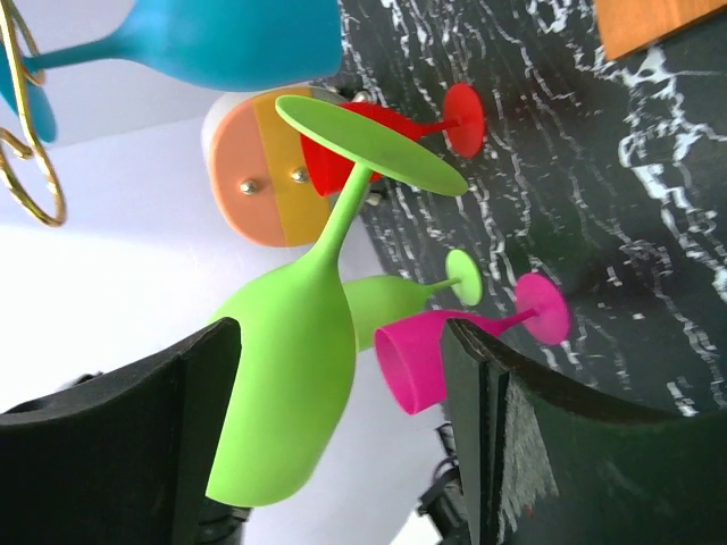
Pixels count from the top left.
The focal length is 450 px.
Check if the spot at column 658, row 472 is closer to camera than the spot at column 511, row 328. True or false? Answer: True.
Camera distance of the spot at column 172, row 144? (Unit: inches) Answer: 34.4 in.
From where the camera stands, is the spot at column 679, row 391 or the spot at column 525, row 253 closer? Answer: The spot at column 679, row 391.
